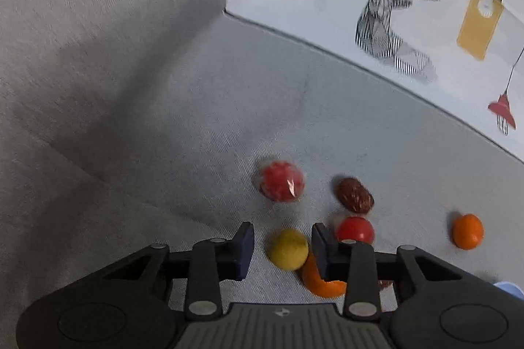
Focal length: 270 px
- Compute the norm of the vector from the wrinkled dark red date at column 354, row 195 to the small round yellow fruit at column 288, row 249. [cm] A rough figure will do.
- 7 cm.
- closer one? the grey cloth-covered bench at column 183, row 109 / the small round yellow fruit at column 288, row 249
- The small round yellow fruit.
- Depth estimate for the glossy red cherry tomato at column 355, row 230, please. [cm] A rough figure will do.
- 18 cm.
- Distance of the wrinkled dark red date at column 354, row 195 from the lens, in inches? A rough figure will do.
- 8 in.
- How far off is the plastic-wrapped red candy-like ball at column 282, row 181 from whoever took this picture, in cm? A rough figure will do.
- 18 cm.
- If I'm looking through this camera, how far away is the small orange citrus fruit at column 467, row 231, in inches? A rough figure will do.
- 9 in.
